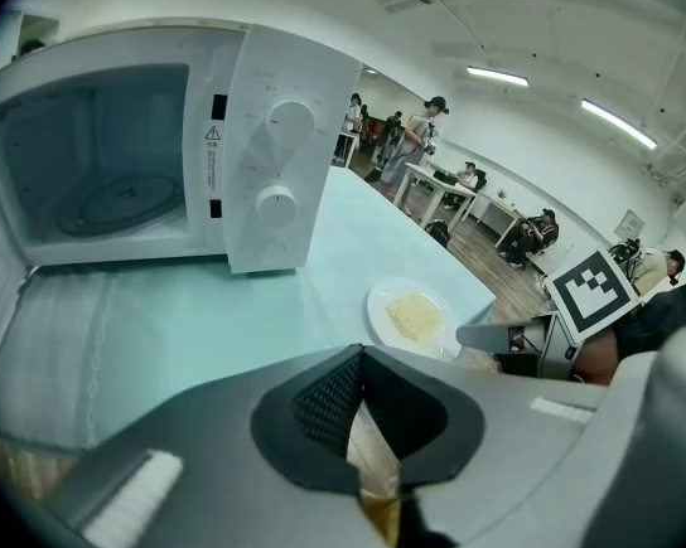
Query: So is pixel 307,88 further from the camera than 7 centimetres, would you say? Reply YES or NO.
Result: YES
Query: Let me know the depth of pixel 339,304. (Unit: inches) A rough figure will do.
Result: 10 inches
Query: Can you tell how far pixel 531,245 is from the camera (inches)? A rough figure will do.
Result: 94 inches
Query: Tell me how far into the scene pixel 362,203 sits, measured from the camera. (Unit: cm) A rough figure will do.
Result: 53 centimetres
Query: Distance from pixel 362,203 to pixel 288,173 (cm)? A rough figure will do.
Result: 41 centimetres
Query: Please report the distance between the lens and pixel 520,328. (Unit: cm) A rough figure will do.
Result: 14 centimetres
